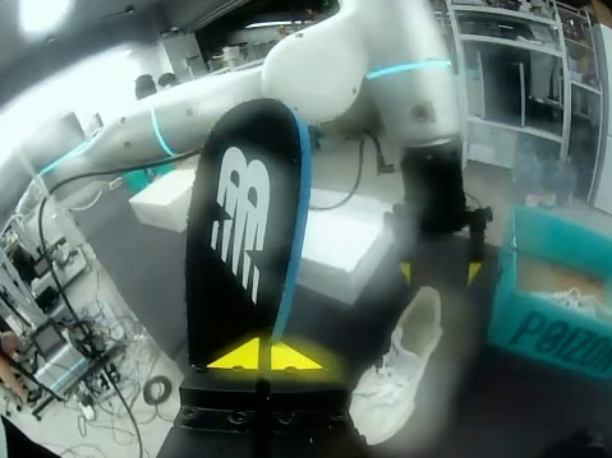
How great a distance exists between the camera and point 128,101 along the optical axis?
10.939ft

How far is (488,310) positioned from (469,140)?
2616mm

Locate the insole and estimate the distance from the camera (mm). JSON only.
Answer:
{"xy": [245, 240], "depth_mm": 130}

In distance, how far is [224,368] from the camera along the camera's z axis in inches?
3.30

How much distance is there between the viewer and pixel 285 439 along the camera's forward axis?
59 millimetres

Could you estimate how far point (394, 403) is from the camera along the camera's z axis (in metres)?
0.33

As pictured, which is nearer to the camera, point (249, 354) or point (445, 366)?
point (249, 354)

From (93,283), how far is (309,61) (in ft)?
9.25

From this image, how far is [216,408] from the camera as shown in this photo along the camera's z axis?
0.07 m

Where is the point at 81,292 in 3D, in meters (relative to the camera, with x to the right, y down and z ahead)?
(-2.184, 0.619, 1.914)

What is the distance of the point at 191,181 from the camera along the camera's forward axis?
1.07 meters

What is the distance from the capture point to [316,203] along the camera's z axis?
785 millimetres

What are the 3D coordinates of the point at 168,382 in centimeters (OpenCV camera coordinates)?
(-77.3, 89.2, 122.7)

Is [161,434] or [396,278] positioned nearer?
[396,278]

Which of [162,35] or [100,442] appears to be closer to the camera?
[100,442]

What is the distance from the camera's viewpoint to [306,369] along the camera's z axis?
88 mm

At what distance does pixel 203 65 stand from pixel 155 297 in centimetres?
514.7

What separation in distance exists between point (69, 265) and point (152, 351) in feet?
6.95
